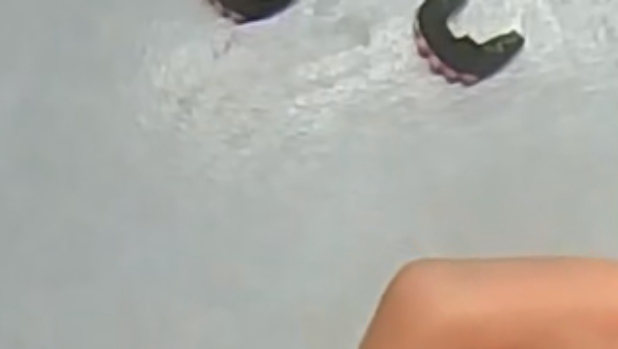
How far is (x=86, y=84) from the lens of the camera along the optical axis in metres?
0.19

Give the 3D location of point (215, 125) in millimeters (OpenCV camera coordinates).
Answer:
(-15, -8, 181)

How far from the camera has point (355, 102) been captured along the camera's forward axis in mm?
180

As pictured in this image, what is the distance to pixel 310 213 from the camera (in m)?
0.18

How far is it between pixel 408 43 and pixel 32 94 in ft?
0.20

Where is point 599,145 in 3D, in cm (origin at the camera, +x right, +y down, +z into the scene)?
(4.5, -0.5, 17.5)

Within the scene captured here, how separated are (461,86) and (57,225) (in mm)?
68

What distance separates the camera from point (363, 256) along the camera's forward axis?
6.99 inches

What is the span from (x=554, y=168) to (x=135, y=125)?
0.07m

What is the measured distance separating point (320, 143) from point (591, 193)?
4.3cm

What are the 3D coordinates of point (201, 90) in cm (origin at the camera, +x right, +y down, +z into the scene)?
(-1.7, -1.3, 18.2)

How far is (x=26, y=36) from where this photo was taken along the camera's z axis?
7.38 inches

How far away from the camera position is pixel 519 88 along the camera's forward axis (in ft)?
0.58

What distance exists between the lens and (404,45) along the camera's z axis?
0.18m

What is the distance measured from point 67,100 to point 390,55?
0.174ft

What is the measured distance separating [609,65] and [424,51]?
0.03m

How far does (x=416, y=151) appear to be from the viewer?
0.18 meters

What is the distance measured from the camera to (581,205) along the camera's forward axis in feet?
0.57
